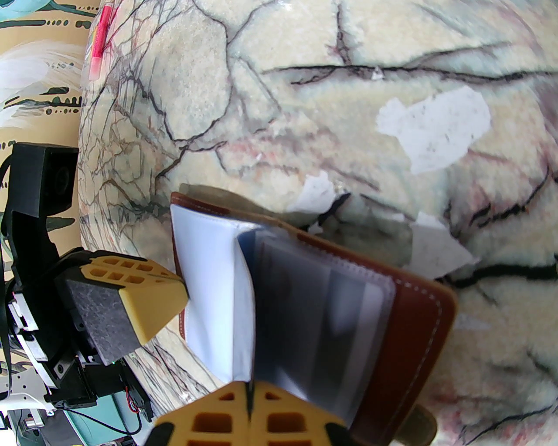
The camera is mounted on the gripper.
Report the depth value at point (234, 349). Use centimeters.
12.4
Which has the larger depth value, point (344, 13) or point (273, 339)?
point (273, 339)
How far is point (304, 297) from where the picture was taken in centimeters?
9.9
